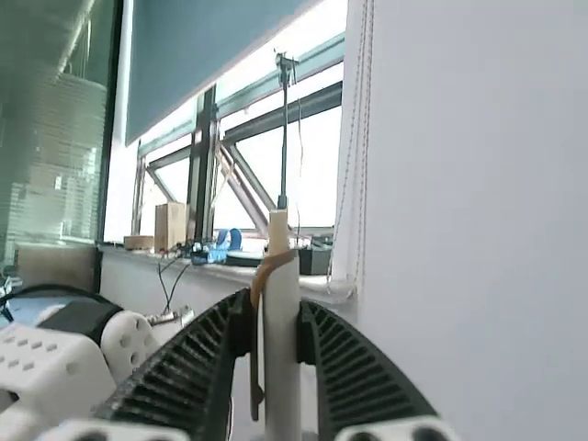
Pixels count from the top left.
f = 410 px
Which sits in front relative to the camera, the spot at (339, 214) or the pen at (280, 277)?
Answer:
The pen at (280, 277).
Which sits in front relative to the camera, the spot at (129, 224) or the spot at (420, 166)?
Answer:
The spot at (420, 166).
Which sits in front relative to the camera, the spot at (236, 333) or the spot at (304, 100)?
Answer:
The spot at (236, 333).
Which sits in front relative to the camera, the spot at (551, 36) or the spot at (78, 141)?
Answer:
The spot at (551, 36).
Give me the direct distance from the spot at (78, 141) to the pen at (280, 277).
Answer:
2346 mm.
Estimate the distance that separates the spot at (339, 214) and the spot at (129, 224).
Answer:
1797 mm.
